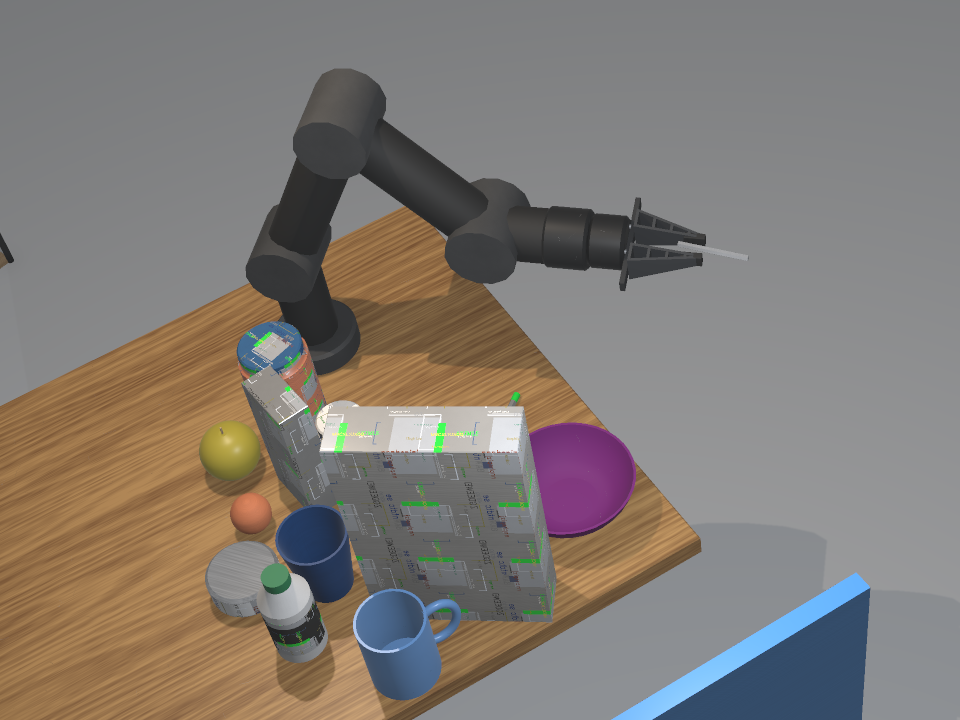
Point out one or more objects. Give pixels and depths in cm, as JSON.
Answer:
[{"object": "cup", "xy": [314, 544], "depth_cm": 182.4}, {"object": "box", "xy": [289, 437], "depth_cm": 178.4}]

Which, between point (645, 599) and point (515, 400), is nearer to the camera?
point (515, 400)

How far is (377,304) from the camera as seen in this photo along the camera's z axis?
2109mm

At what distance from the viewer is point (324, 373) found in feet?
6.678

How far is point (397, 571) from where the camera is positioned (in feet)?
5.615

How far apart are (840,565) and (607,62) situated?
147.3 centimetres

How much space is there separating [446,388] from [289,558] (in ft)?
1.067

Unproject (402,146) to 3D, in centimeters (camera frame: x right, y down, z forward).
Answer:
(-8.5, -23.4, 177.2)

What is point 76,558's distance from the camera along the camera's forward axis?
190.5 centimetres

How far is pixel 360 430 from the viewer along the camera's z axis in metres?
1.576

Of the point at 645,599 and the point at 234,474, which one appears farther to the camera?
the point at 645,599

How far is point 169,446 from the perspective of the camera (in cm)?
199.9

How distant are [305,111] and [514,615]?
0.589 metres

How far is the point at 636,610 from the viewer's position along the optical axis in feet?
9.131

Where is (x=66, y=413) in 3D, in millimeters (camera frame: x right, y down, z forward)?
(-526, 68, 2061)

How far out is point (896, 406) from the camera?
2991 millimetres

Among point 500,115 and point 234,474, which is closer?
point 234,474

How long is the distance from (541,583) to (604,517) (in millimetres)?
156
